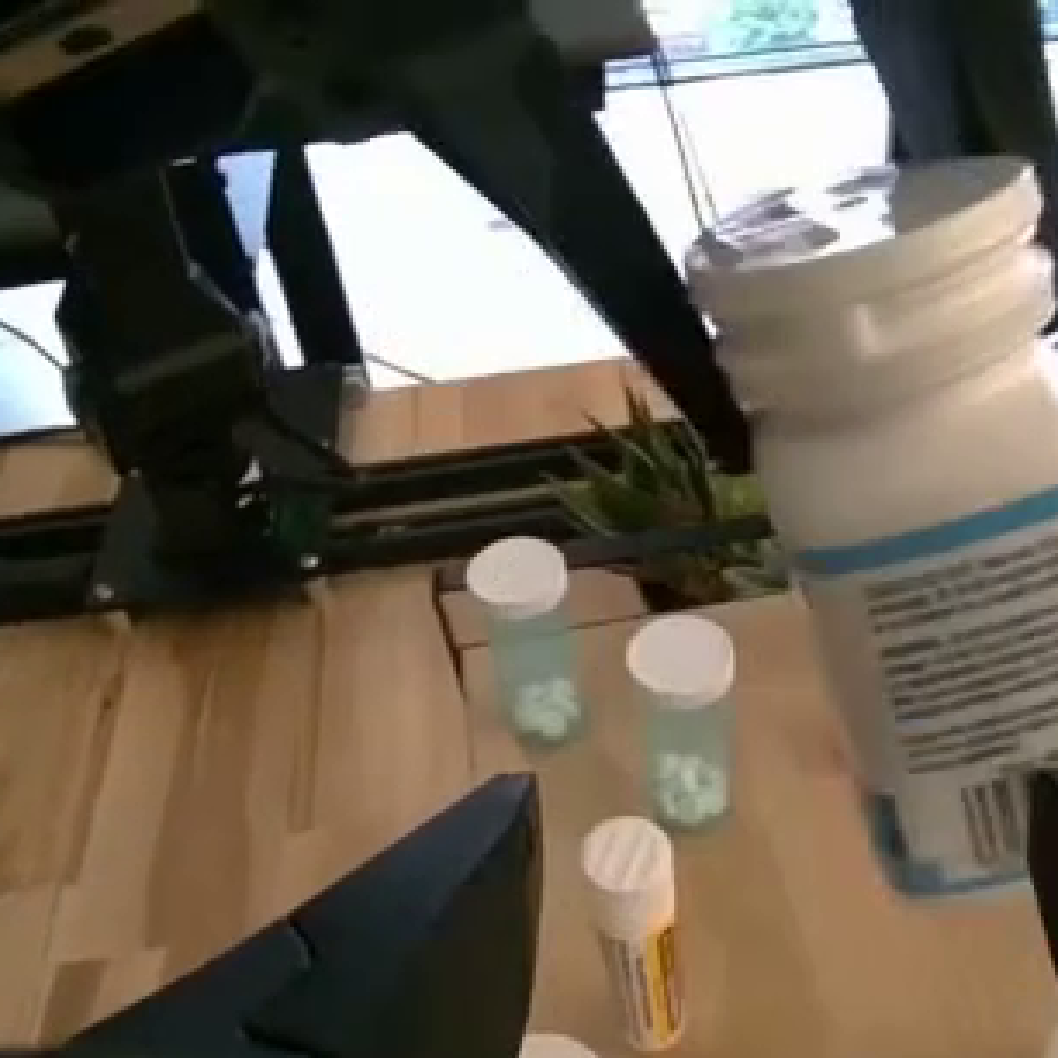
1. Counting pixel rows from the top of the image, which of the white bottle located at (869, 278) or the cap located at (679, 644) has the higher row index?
the cap
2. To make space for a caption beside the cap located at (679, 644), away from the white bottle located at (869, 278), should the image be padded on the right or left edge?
left
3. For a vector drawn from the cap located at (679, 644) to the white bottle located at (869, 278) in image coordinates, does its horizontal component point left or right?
right
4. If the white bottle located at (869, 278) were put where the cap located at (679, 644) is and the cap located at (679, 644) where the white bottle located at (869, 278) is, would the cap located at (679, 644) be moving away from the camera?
no
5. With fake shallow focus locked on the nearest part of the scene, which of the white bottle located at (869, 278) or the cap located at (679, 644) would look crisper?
the white bottle
